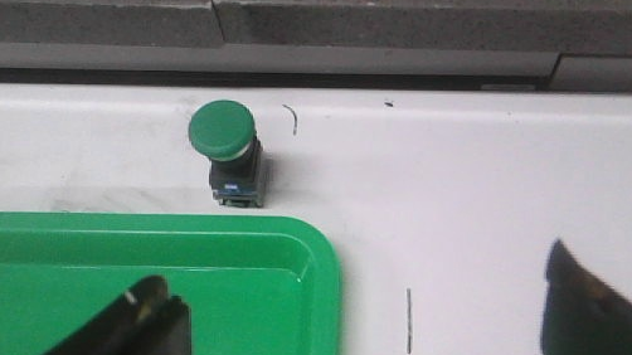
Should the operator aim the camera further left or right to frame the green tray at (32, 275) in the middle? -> left
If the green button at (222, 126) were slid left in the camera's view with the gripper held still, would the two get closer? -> no
